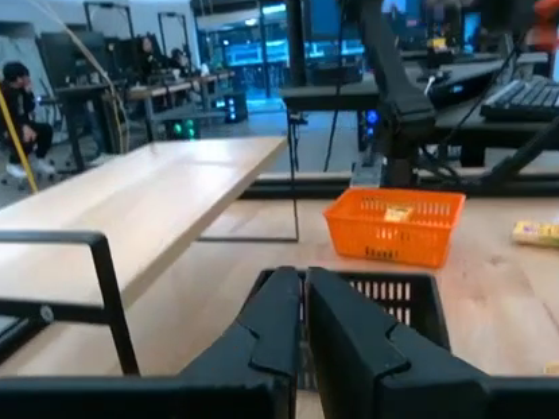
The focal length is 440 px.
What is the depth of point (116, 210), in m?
0.35
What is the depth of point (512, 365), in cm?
34.5
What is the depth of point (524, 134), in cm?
86.2
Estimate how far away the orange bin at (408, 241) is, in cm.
50.0
